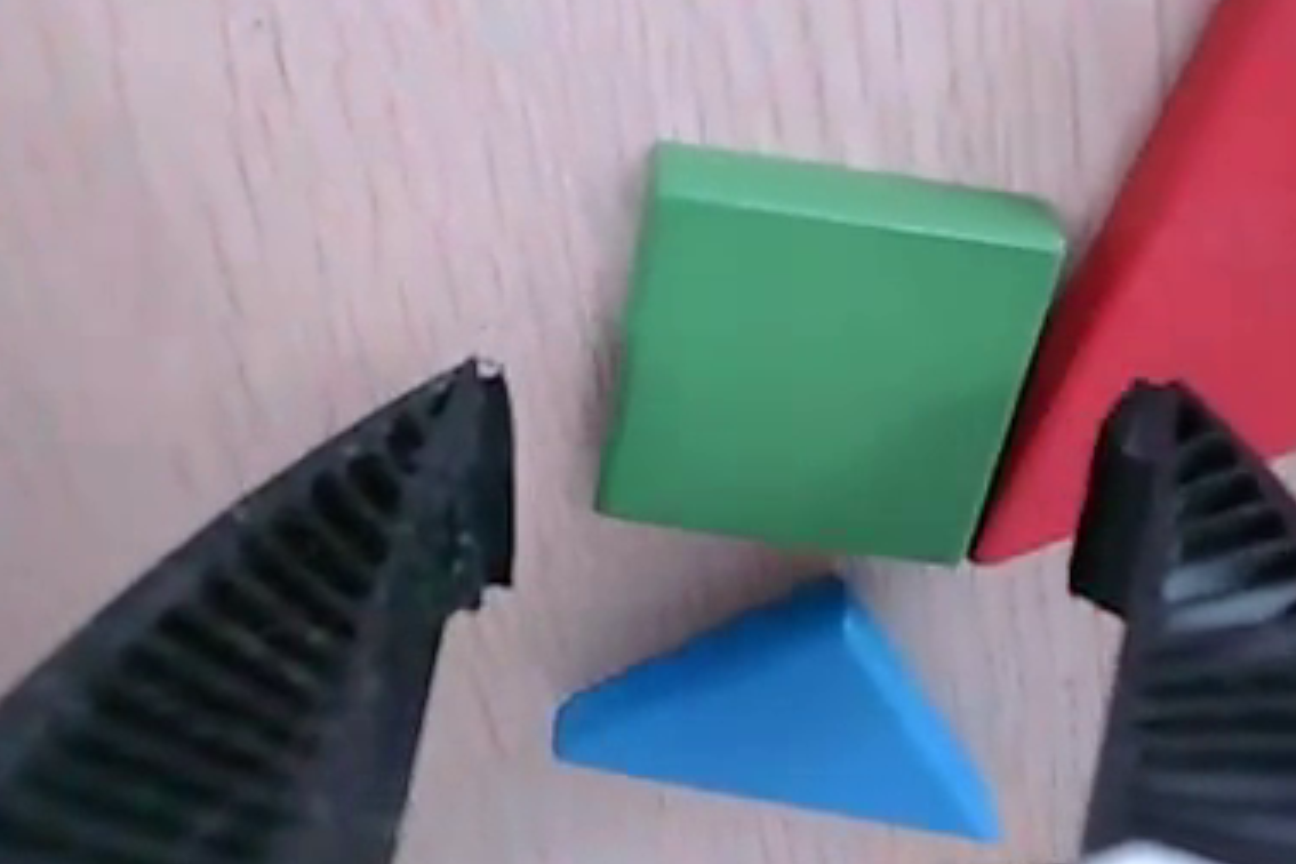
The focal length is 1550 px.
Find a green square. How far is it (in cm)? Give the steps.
Pixel: (831, 351)
Edges: (618, 323), (1020, 393)
Size in the image = sqrt((1020 - 618)^2 + (393 - 323)^2) = 408 px
True size: about 3.6 cm
Distance from the camera = focal length * true size / size in the image = 1550 * 3.6 / 408 = 13.7 cm
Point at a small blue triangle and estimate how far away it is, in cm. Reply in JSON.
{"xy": [790, 714], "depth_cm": 15.6}
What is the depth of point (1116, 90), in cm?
13.5
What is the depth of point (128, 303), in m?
0.145
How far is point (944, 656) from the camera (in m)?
0.162
